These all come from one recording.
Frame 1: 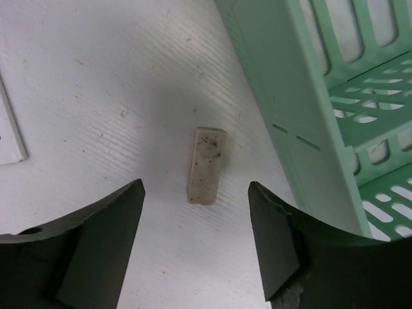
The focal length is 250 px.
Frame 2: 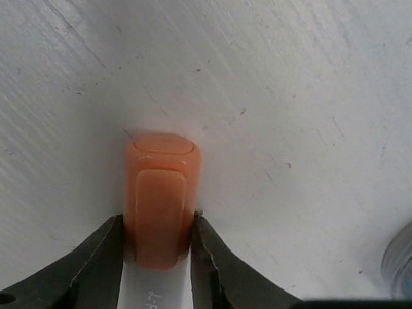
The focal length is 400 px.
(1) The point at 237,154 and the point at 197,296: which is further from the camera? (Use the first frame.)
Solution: The point at 197,296
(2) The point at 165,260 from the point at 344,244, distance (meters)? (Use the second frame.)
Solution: About 0.069m
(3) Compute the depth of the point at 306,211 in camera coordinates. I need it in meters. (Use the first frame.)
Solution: About 0.180m
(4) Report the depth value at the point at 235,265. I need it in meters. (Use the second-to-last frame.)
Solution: About 0.212m
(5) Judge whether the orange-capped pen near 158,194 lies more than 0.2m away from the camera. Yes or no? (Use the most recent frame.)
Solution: No
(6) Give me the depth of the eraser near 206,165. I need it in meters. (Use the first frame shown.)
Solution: About 0.172m
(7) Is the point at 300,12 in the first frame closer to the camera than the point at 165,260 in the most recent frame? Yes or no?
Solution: Yes
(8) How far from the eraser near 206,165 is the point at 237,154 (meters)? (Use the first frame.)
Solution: About 0.026m
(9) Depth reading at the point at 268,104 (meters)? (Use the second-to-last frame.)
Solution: About 0.145m
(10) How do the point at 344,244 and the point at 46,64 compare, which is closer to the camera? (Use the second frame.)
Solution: The point at 46,64
